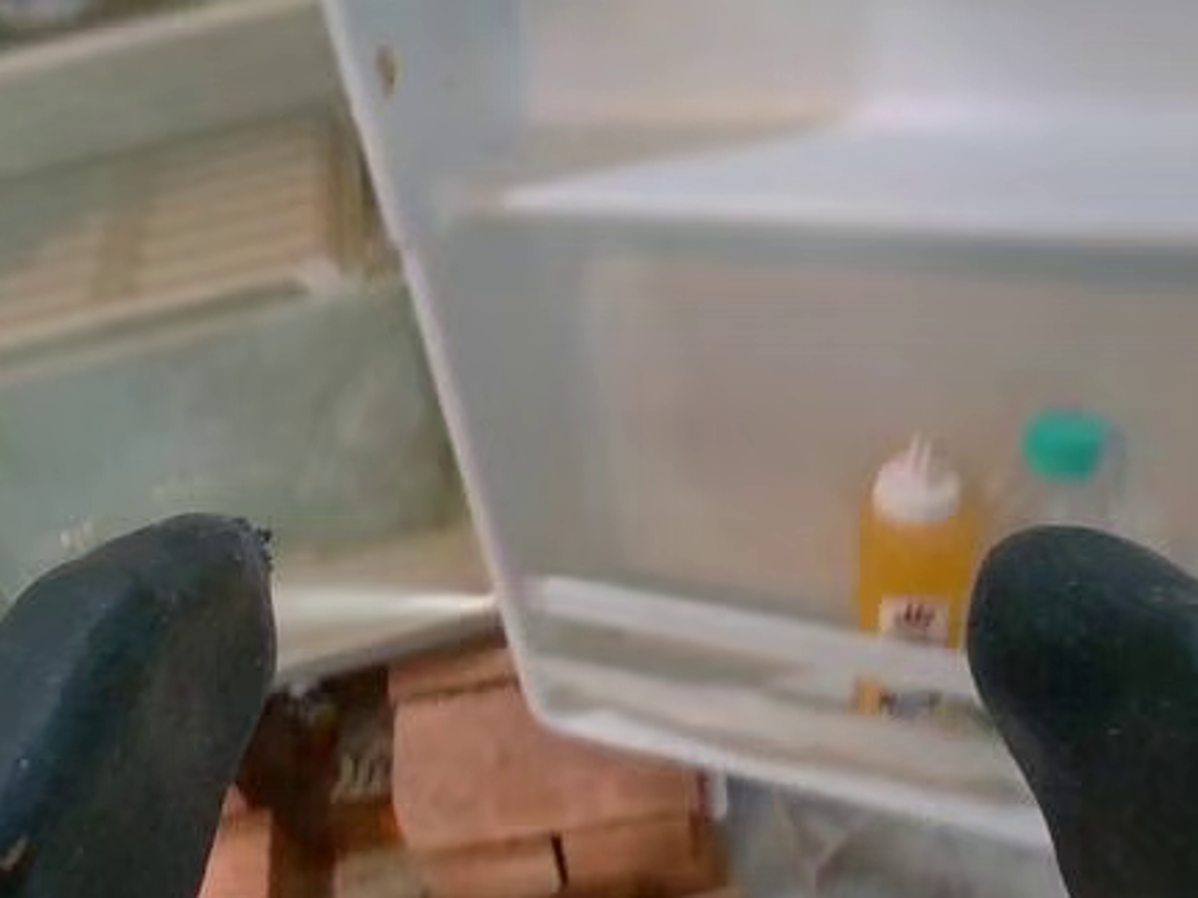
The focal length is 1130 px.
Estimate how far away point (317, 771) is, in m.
1.035
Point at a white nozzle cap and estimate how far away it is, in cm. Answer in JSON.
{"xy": [916, 489], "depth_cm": 53.6}
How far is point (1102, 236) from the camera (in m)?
0.380
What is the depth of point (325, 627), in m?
0.843
